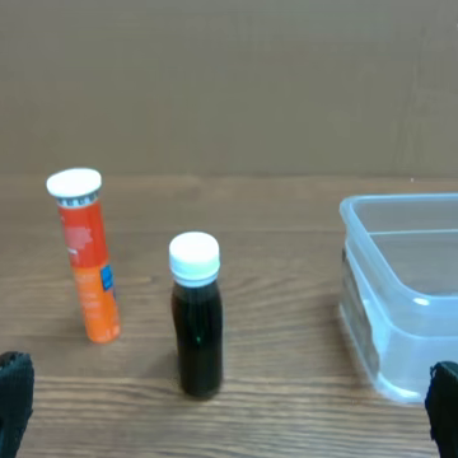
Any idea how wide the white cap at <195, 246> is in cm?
3

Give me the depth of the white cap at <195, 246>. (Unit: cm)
25

